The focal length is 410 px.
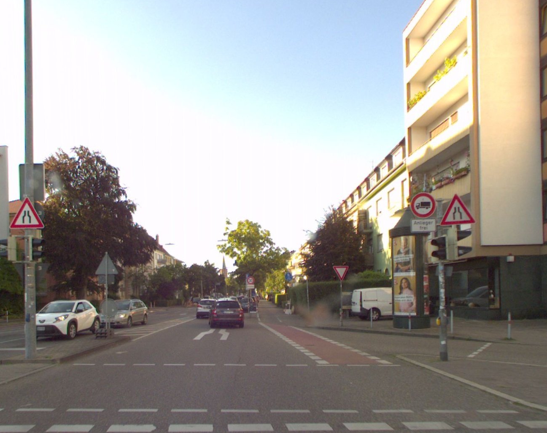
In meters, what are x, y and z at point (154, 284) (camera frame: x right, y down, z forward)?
(-20.23, 11.07, 66.49)

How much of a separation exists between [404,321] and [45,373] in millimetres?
15055

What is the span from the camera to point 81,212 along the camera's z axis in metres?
37.7

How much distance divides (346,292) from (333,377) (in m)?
19.7

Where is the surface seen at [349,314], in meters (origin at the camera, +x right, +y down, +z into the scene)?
(5.00, 6.52, 27.71)

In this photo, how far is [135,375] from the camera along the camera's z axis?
7412 millimetres

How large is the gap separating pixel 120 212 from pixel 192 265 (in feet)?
115

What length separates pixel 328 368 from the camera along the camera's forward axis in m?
8.81

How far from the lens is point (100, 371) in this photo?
7.80 metres

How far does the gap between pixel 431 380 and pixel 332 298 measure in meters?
19.6

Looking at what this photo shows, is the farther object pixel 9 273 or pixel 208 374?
pixel 9 273

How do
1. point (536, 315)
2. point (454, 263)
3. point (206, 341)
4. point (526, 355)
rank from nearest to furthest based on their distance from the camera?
point (526, 355), point (206, 341), point (536, 315), point (454, 263)

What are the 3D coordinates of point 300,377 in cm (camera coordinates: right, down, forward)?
(50, 303, 761)

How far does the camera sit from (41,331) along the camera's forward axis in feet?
43.8

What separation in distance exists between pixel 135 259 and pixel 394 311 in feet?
102

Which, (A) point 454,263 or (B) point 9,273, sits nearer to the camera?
(A) point 454,263

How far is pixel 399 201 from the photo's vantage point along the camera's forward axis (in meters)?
32.2

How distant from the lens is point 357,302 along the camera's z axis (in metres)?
23.6

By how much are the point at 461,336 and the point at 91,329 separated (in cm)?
1464

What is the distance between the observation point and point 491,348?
12.8 metres

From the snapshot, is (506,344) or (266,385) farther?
(506,344)

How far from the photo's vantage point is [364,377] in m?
7.69

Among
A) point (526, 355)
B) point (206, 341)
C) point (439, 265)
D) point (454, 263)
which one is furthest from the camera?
point (439, 265)
